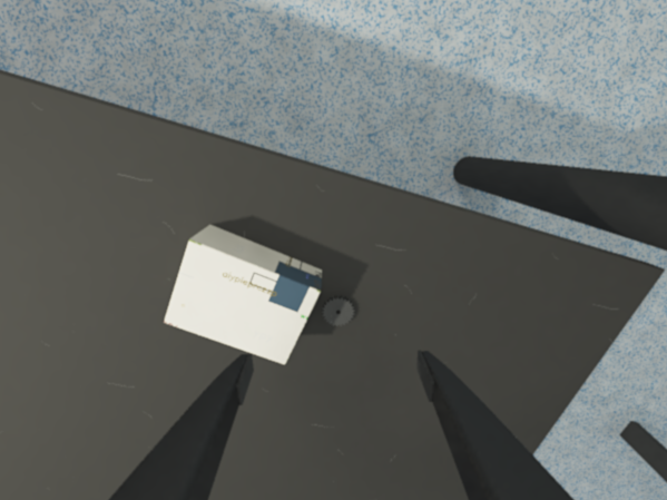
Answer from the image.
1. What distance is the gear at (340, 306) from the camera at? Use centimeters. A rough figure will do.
40cm.
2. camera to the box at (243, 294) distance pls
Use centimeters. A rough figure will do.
Looks like 33cm.
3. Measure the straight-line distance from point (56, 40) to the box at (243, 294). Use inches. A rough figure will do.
The distance is about 41in.
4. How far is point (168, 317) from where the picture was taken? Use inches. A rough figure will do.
Close to 13in.
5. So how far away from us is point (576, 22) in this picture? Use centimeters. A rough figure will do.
Depth: 85cm.
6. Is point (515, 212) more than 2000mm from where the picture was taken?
Nope
